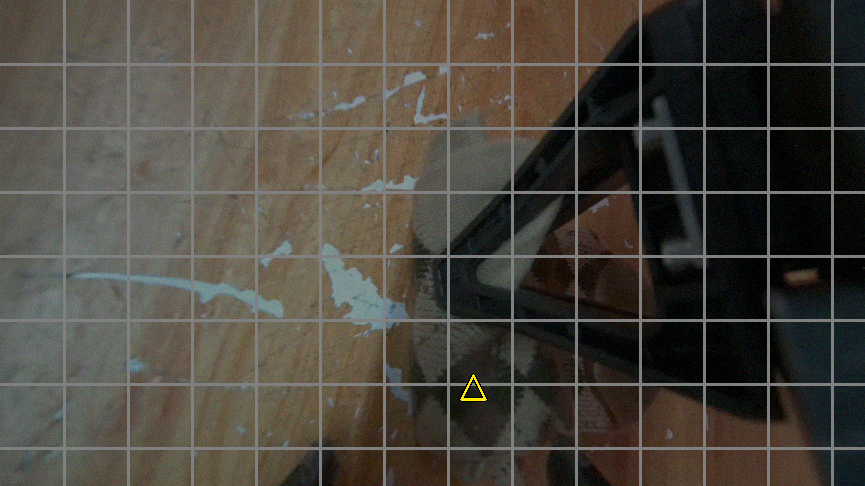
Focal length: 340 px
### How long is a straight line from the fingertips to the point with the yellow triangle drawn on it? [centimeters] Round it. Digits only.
2

